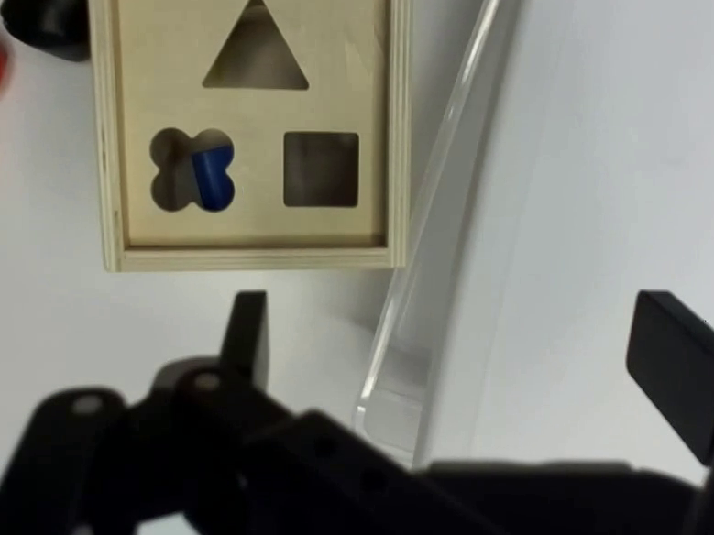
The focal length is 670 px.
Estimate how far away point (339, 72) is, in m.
0.310
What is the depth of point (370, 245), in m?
0.321
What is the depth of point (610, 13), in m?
0.320
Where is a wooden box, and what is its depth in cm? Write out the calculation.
Position in the image: (258, 111)
Edge pixels: (96, 111), (410, 109)
Size in the image = √((410 - 96)² + (111 - 109)²) = 314 px
Physical size ≈ 14.2 cm
Depth = focal length · physical size / size in the image = 670 · 14.2 / 314 = 30.3 cm
